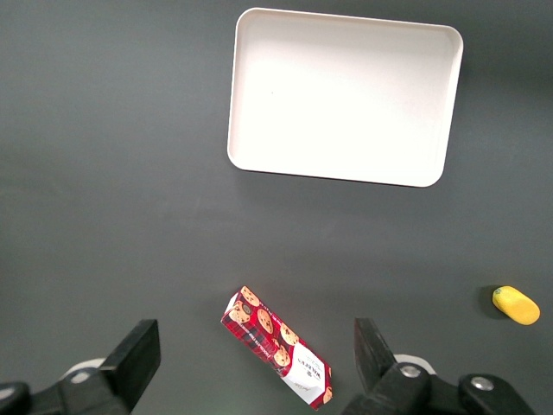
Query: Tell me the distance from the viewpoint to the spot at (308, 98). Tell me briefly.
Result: Seen from the camera, the spot at (308, 98) lies at a depth of 22.5 in.
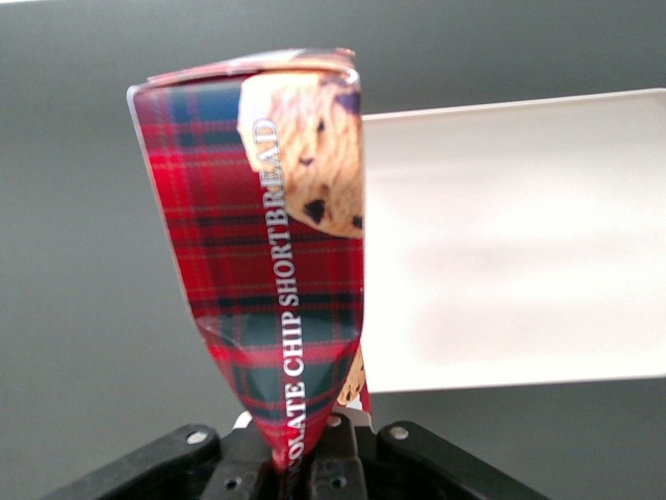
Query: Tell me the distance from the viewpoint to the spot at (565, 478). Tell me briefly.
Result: Seen from the camera, the spot at (565, 478) lies at a depth of 16.6 in.
